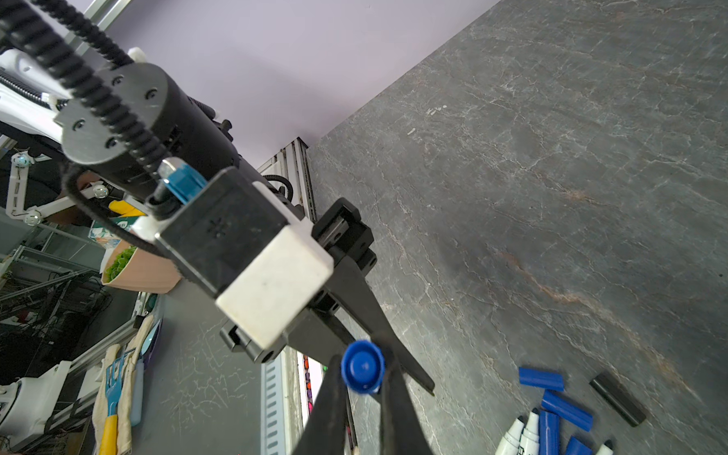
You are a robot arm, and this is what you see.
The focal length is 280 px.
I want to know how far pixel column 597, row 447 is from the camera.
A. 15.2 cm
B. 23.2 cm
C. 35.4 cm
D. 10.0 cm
B

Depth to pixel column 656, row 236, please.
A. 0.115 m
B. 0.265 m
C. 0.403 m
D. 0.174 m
B

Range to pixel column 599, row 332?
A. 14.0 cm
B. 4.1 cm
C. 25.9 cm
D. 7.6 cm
C

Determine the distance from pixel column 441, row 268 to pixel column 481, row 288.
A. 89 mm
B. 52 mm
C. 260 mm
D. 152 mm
B

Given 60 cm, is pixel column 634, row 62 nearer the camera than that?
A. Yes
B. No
A

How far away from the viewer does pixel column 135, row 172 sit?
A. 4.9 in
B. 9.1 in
A

